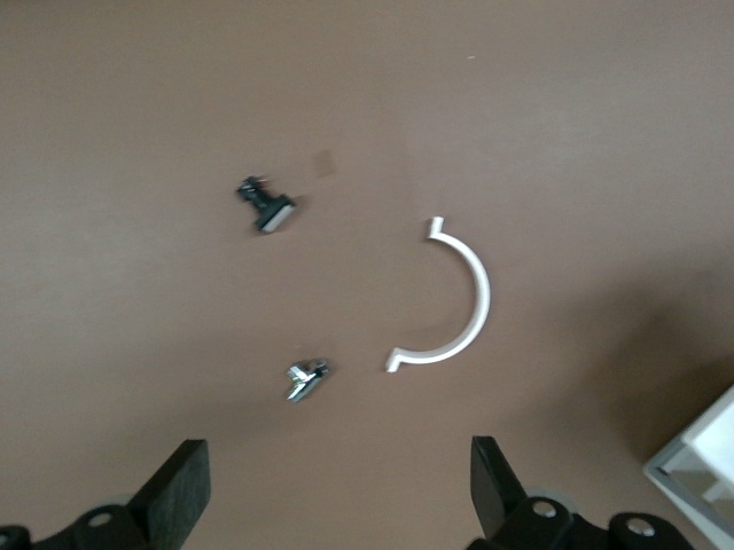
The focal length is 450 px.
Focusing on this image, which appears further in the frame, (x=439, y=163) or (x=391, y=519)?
(x=391, y=519)

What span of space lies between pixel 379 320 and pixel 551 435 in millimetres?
271

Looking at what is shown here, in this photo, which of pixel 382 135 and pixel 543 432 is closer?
pixel 382 135

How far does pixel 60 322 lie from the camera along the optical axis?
0.54 metres

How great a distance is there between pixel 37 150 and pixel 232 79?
246 mm

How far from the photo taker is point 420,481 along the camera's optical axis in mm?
574

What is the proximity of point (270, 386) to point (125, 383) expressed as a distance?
0.591ft

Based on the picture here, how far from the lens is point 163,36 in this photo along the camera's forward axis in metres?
0.51

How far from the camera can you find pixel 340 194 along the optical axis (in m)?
0.54

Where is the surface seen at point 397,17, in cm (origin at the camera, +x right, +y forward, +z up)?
(3.2, 51.9, 30.9)

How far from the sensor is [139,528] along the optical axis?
10.5 cm

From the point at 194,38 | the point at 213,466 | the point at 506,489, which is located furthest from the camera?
the point at 213,466

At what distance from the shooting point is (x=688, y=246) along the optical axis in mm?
554

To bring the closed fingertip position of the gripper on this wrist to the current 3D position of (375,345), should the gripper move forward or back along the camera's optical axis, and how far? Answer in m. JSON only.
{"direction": "forward", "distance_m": 0.391}

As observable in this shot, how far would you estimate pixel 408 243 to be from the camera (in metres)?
0.54

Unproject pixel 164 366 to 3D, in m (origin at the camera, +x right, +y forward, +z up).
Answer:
(-0.256, 0.550, -0.107)

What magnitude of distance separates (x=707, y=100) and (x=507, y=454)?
1.654 ft

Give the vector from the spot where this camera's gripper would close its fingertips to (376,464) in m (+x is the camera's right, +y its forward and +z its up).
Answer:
(0.018, 0.406, -0.176)

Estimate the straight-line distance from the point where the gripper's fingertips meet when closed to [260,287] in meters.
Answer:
0.40

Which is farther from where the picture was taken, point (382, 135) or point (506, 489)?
point (382, 135)

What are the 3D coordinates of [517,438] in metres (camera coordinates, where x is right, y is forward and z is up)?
(0.190, 0.572, -0.205)

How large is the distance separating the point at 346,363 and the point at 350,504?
0.618 ft

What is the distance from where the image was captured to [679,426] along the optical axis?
1.892 ft

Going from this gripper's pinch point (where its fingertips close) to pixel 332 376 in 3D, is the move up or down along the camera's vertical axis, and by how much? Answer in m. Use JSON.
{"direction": "down", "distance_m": 0.059}

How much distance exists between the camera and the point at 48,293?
538mm

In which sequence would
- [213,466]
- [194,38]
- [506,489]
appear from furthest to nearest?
1. [213,466]
2. [194,38]
3. [506,489]

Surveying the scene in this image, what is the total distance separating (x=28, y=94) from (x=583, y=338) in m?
0.73
